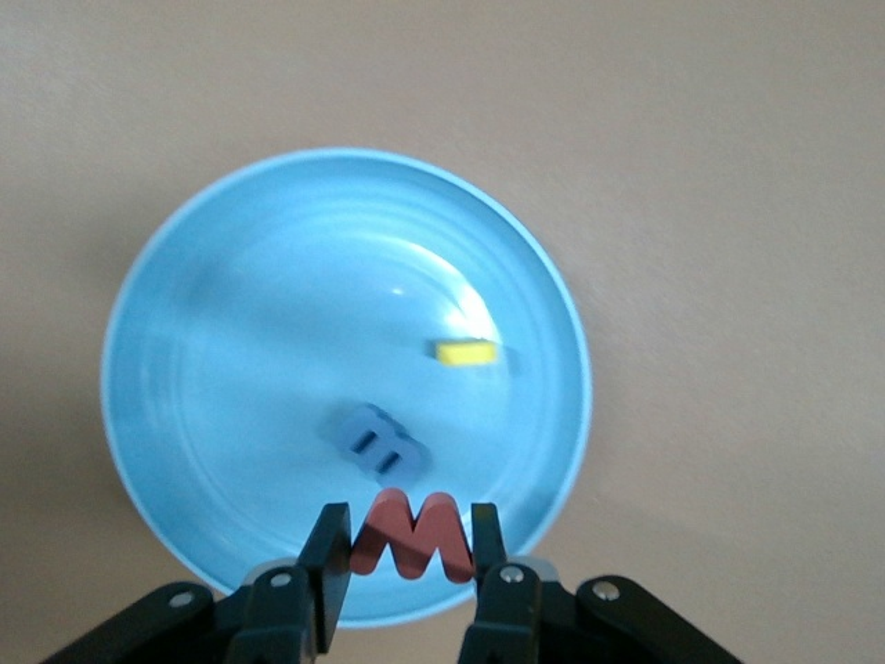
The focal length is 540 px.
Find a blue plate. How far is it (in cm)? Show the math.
Position in the image: (293, 298)
Endpoints: (102, 393), (581, 330)
Size in the image = sqrt((581 - 102)^2 + (393 - 330)^2) = 483 px
True size: about 19.4 cm
Depth = focal length * true size / size in the image = 540 * 19.4 / 483 = 21.7 cm
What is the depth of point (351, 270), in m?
0.229
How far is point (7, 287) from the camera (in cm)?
23.3
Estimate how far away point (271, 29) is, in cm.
22.4
